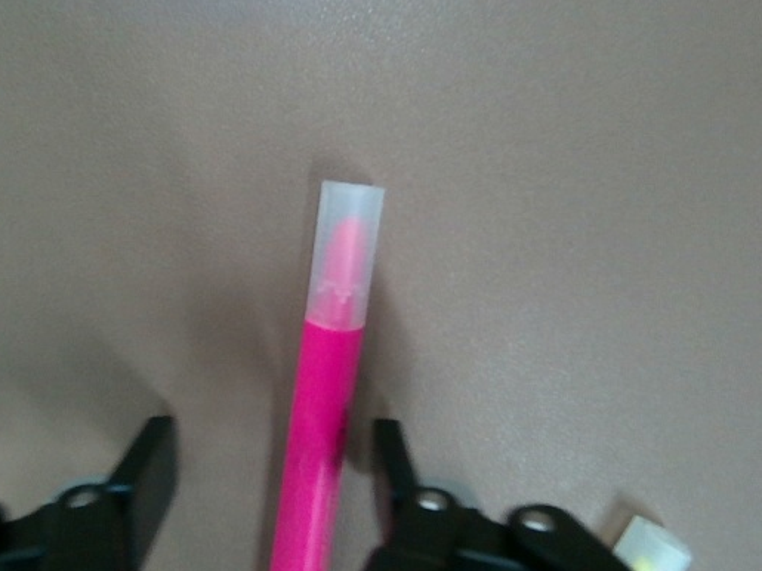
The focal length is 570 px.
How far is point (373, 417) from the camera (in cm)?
15.3
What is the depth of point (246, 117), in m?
0.142
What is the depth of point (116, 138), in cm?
14.2
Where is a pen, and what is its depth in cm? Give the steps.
Location: (320, 471)
Edges: (293, 391), (351, 399)
Size in pixels = √((351 − 293)² + (399 − 391)²) = 59 px
Real size ≈ 1.5 cm
Distance from the camera = focal length × real size ÷ size in pixels = 570 × 1.5 ÷ 59 = 14.5 cm
